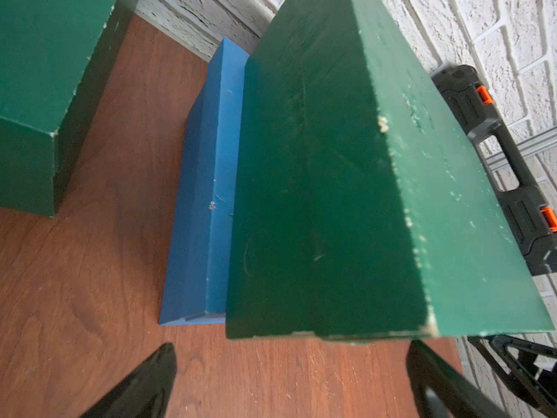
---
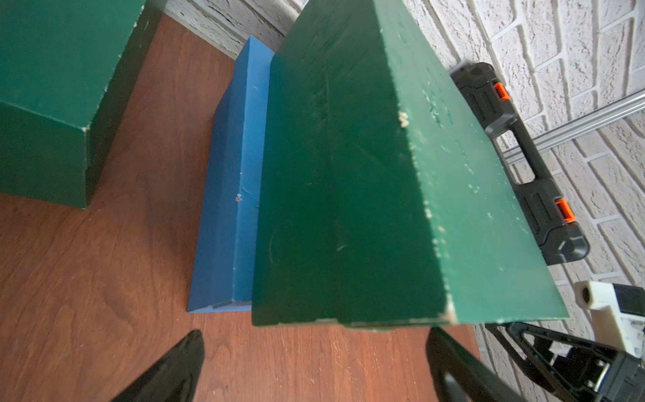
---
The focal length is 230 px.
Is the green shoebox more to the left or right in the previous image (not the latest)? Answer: left
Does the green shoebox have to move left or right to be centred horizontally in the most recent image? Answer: right
